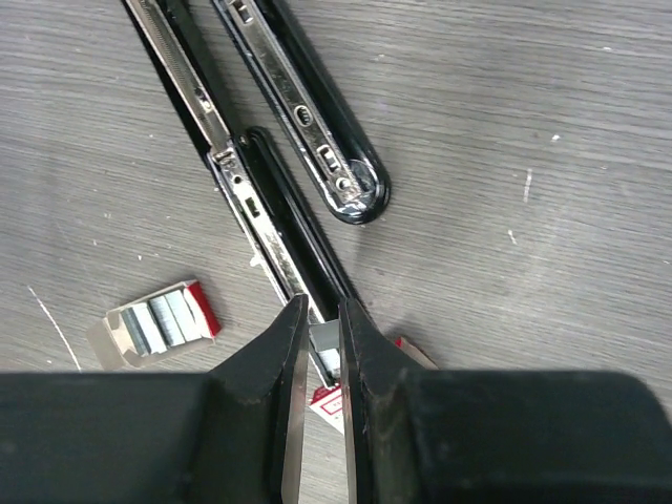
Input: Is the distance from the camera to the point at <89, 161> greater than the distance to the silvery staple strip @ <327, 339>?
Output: Yes
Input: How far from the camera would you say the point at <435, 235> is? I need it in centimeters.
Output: 22.1 centimeters
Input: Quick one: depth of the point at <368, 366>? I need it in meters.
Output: 0.084 meters
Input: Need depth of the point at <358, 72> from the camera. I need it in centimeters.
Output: 20.9 centimeters
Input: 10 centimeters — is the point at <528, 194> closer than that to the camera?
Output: No
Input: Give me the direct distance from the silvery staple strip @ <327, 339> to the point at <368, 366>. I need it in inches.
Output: 2.9 inches
